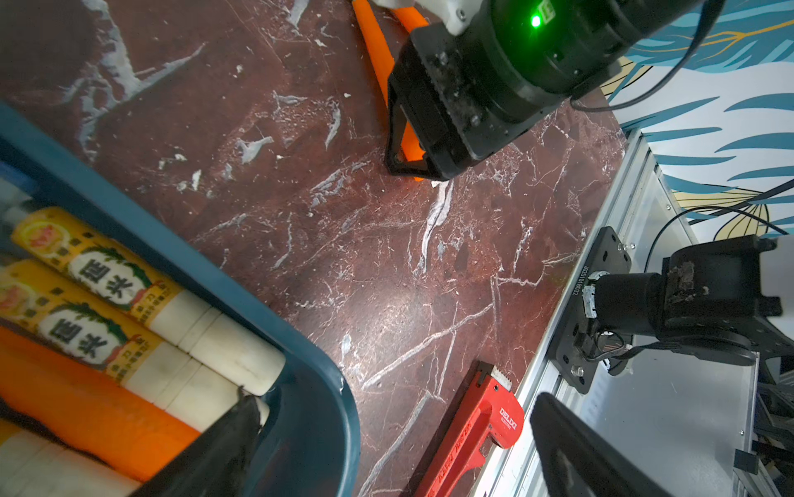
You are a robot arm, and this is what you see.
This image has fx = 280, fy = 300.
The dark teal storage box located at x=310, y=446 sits 8.1 cm from the gripper's fingertips.
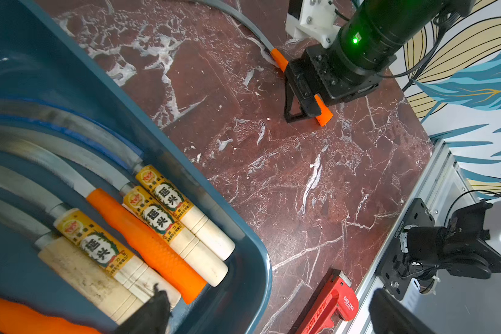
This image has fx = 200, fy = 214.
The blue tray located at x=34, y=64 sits 30.1 cm from the gripper's fingertips.
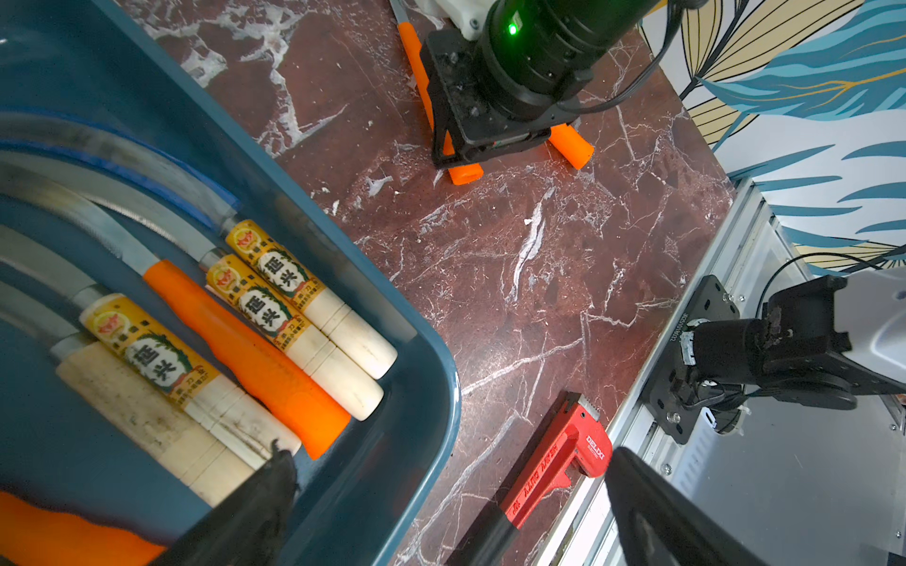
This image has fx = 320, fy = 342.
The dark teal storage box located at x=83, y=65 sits 29.5 cm from the gripper's fingertips.
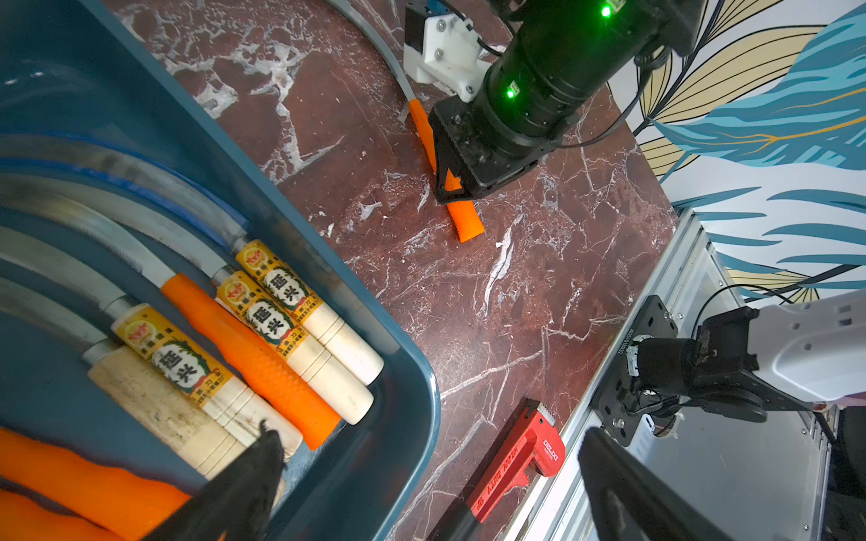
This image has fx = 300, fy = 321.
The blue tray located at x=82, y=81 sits 29.5 cm from the gripper's fingertips.
